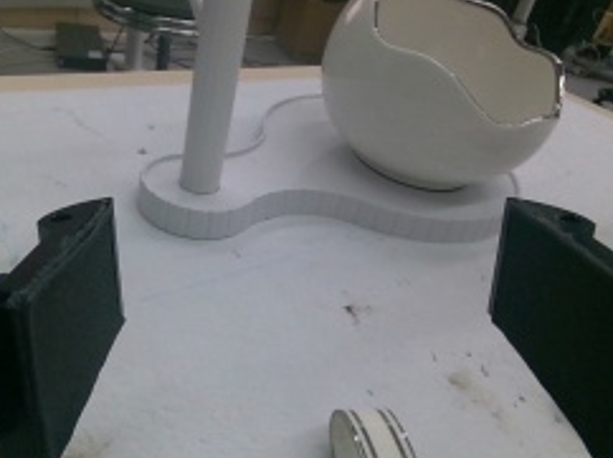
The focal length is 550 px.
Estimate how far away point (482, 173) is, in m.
0.292
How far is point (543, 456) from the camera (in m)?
0.192
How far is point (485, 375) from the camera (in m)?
0.220
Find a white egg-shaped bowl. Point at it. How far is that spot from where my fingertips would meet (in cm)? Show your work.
Where the fingertips would meet: pixel (305, 264), depth ≈ 11.4 cm
White egg-shaped bowl: pixel (442, 94), depth ≈ 26.0 cm
Ahead = object depth − fingertip depth = 26.0 − 11.4 = 14.6 cm
Right of the fingertips ≈ 7.7 cm
Down from the fingertips ≈ -7.0 cm
Straight-line distance = √(ahead² + right² + down²) = √(14.6² + 7.7² + (-7.0)²) = 17.9 cm
